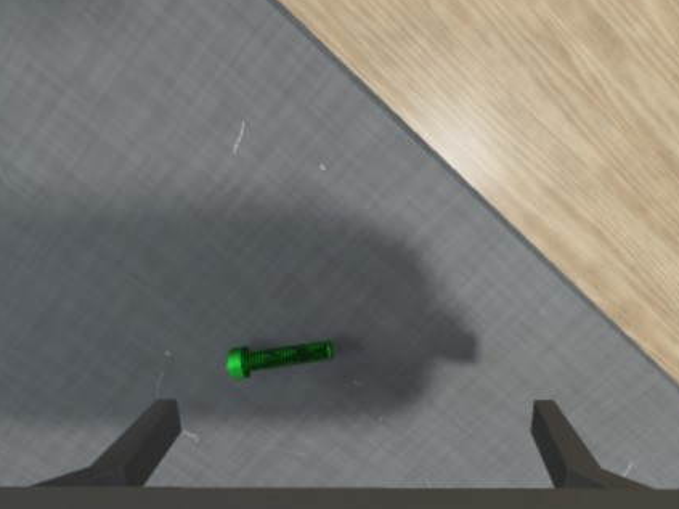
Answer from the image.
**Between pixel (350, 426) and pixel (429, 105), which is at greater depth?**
pixel (429, 105)

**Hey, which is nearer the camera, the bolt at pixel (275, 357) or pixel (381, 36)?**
bolt at pixel (275, 357)

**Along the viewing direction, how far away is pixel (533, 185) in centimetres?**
91.3

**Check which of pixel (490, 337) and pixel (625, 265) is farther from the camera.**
pixel (625, 265)

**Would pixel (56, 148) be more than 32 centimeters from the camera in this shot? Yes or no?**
no

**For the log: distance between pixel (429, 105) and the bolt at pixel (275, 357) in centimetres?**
85.0

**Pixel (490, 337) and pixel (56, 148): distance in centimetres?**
12.9

